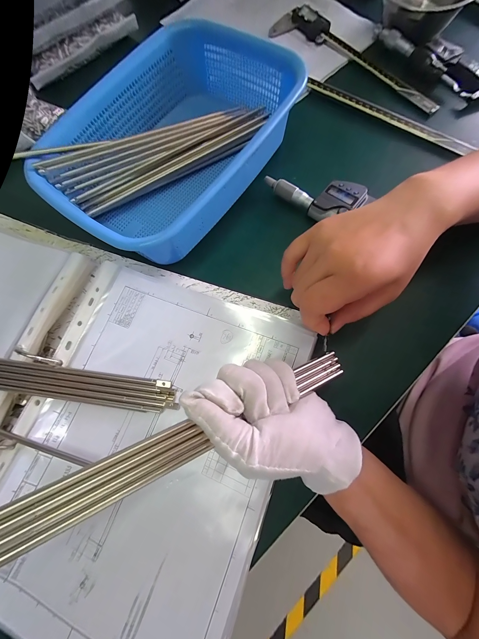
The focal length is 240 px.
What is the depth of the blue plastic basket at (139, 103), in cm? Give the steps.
Edges: (259, 38), (86, 232)
Physical span ≈ 30.3 cm
Apparent span = √((259 - 86)² + (232 - 38)²) = 260 px
Distance = focal length · physical span / apparent span = 240 · 30.3 / 260 = 28.0 cm
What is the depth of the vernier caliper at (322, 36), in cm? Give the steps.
Edges: (272, 25), (439, 107)
Physical span ≈ 27.0 cm
Apparent span = √((439 - 272)² + (107 - 25)²) = 186 px
Distance = focal length · physical span / apparent span = 240 · 27.0 / 186 = 34.8 cm
